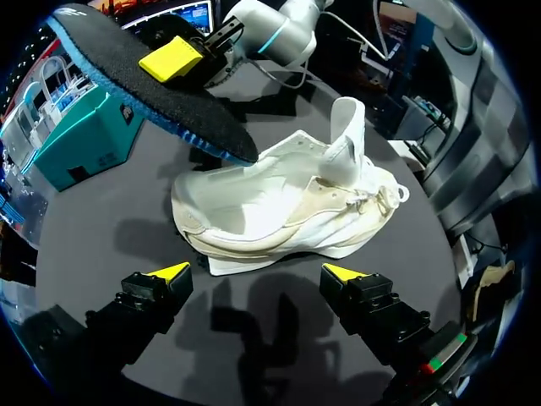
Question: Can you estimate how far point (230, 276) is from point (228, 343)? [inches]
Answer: 3.3 in

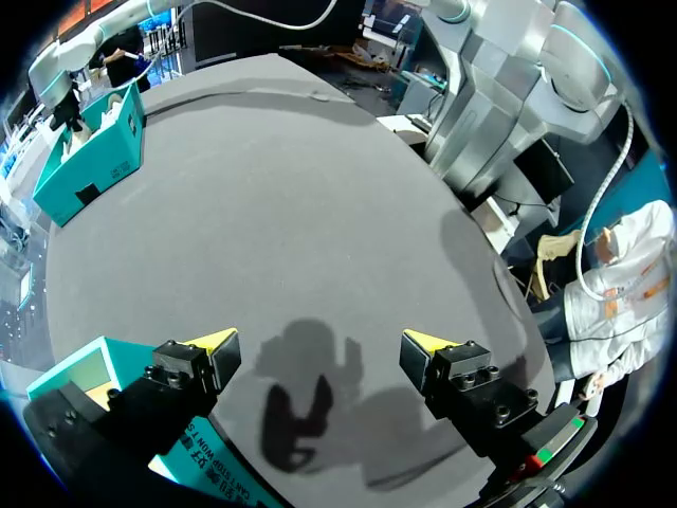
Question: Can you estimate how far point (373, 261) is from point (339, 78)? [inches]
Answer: 112.9 in

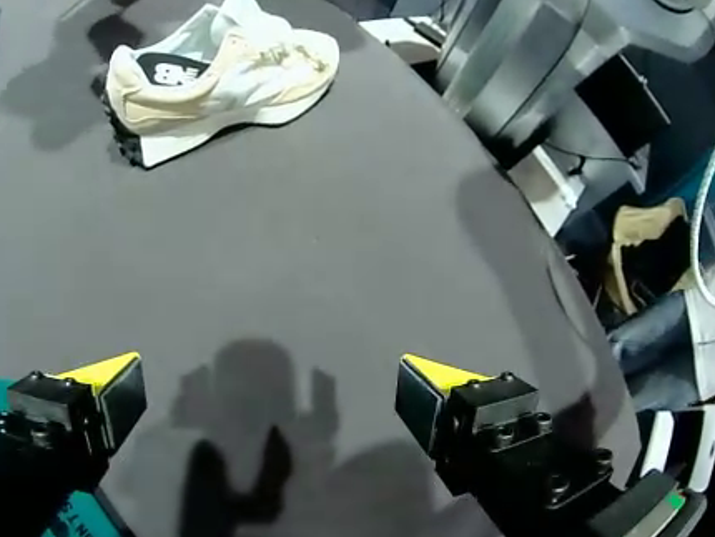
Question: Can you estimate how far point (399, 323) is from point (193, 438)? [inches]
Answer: 8.3 in

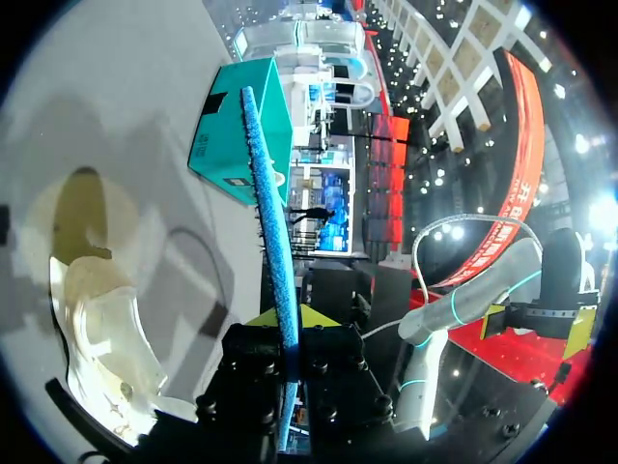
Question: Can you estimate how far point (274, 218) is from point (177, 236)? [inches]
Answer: 13.4 in

